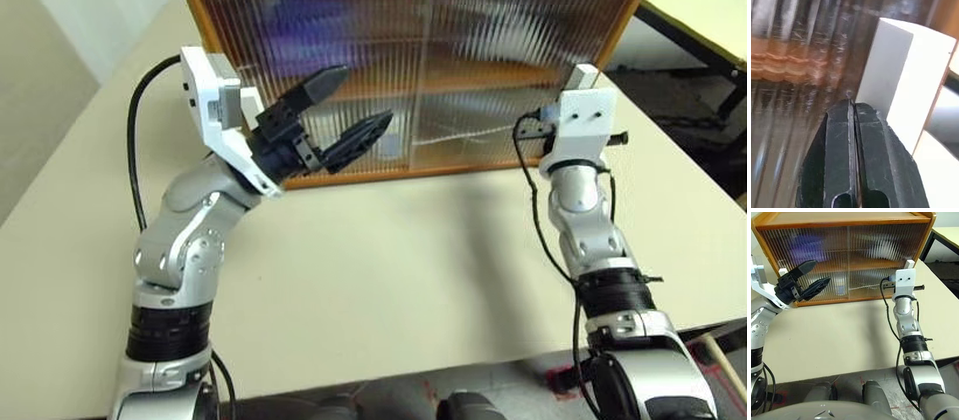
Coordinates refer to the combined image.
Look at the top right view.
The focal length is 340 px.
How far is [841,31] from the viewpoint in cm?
13.1

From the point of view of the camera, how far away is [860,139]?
86mm

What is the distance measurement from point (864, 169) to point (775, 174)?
8.8 cm

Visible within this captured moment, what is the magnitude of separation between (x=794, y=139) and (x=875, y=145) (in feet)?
0.237

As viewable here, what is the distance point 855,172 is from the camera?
77mm

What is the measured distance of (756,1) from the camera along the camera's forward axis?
4.28 inches

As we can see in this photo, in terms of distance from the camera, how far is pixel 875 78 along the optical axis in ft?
0.388

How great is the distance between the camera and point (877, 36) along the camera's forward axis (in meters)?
0.122

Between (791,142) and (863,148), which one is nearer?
(863,148)

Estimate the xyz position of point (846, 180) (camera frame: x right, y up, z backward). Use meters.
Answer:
(-0.002, -0.017, -0.073)

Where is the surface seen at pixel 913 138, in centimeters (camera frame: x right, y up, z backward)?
(2.1, -1.2, -12.6)

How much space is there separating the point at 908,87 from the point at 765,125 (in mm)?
62

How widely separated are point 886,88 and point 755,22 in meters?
0.051

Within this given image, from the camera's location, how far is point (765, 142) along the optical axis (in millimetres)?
141

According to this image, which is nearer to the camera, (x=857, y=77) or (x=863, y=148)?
(x=863, y=148)

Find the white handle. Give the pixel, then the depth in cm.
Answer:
(902,81), 10.9 cm

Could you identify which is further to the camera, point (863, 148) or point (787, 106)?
point (787, 106)

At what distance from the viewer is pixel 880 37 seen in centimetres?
11.8
